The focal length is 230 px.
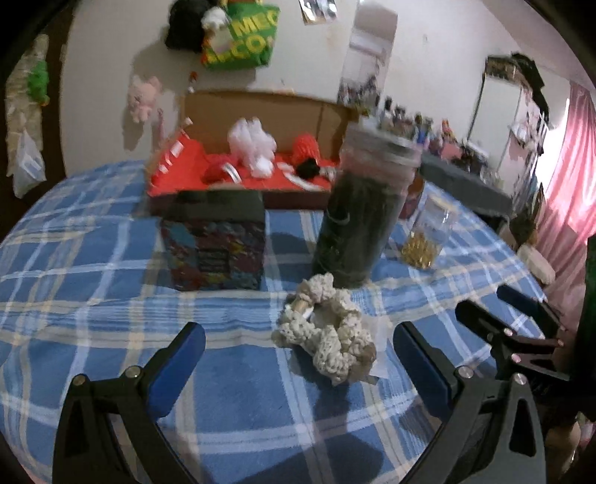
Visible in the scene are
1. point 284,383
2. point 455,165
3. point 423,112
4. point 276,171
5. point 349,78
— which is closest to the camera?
point 284,383

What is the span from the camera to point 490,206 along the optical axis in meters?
1.048

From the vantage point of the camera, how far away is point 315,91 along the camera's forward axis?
1.048 m

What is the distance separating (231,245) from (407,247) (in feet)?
0.652

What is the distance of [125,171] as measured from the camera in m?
0.320

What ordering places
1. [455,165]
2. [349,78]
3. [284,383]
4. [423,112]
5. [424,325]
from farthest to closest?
1. [423,112]
2. [455,165]
3. [349,78]
4. [424,325]
5. [284,383]

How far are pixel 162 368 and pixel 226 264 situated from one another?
0.298 feet

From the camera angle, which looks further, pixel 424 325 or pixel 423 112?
pixel 423 112

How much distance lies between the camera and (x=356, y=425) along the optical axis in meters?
0.105

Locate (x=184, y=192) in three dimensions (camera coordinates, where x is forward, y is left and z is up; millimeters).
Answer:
(143, 81, 47)

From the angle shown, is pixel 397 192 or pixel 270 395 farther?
pixel 397 192

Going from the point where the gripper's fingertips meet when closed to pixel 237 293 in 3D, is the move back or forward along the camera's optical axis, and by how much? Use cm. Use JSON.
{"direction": "forward", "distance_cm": 3.3}

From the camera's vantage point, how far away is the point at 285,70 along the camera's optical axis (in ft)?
3.037

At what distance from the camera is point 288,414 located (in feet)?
0.348

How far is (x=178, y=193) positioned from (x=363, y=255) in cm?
14.6

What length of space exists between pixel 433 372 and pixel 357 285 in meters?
0.128

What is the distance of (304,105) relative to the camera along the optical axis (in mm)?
395

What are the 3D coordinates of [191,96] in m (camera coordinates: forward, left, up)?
(0.315, 0.202, 0.306)

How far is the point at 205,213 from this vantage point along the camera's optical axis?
0.130m

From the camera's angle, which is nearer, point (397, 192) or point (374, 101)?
point (397, 192)

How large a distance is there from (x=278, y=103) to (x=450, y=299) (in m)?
0.444

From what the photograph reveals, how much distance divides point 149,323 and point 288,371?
0.099 meters

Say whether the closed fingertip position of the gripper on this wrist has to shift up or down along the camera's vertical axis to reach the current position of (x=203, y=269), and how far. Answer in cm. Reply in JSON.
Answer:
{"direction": "up", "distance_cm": 2.7}

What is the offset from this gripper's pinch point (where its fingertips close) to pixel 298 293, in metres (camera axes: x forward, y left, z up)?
(0.031, -0.001, 0.010)

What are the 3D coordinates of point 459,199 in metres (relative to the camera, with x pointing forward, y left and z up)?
(0.923, -0.816, 0.299)

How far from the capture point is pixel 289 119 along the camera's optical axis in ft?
1.342

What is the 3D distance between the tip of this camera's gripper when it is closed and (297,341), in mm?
19
